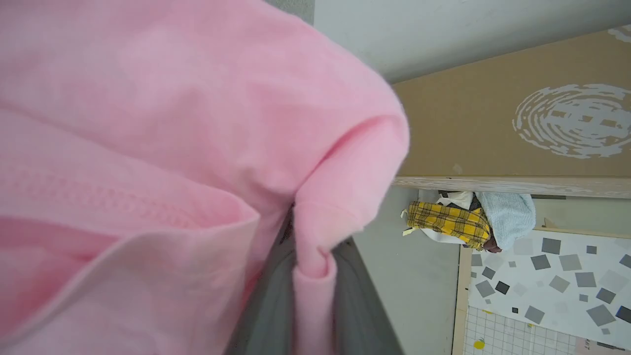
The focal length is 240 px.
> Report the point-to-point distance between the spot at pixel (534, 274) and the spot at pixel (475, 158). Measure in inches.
around 37.8 in
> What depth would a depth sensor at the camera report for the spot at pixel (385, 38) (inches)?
around 19.8 in
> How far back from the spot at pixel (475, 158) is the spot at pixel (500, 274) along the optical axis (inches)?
around 26.2 in
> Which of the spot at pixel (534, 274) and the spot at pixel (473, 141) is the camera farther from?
the spot at pixel (534, 274)
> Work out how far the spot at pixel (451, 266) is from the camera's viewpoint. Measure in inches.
around 48.6 in
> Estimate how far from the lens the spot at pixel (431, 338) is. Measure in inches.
around 42.9 in
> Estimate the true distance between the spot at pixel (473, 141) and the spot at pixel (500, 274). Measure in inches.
around 39.1 in
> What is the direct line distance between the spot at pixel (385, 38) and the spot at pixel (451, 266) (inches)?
around 46.7 in
